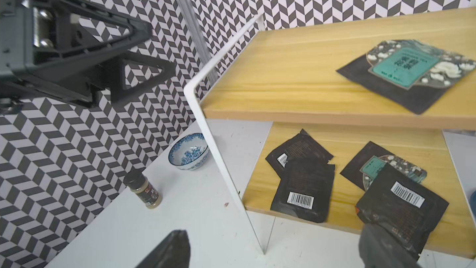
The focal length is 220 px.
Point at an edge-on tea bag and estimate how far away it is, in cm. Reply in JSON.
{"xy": [304, 189], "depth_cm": 31.7}
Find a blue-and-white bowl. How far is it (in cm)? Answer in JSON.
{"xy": [189, 151], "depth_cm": 65.5}
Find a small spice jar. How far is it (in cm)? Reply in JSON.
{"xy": [135, 180], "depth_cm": 51.1}
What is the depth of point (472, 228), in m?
0.24
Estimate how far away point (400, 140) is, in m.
0.35
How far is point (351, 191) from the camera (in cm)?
30.5
